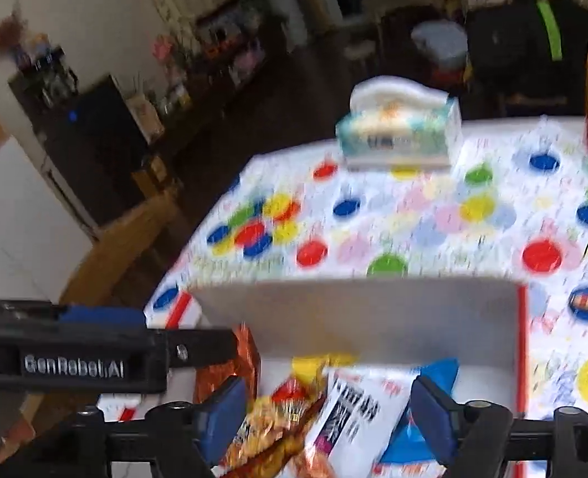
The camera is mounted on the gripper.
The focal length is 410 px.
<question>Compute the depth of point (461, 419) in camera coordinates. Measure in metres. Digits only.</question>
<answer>0.083</answer>
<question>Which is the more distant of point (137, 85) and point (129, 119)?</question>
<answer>point (137, 85)</answer>
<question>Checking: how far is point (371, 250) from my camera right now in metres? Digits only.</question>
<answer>0.459</answer>
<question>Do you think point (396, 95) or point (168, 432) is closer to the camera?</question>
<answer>point (168, 432)</answer>
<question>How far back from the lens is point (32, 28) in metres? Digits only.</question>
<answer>1.881</answer>
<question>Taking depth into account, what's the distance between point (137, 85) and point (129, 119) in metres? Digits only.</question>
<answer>0.648</answer>
